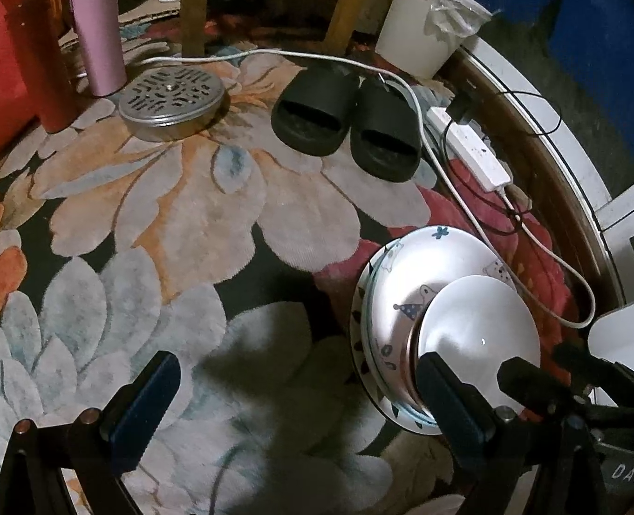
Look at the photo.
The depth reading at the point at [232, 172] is 29 centimetres.
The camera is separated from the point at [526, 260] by 38 centimetres.
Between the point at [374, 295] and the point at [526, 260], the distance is 34 centimetres.
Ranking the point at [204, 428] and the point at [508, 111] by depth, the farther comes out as the point at [508, 111].
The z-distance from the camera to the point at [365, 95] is 35 centimetres.
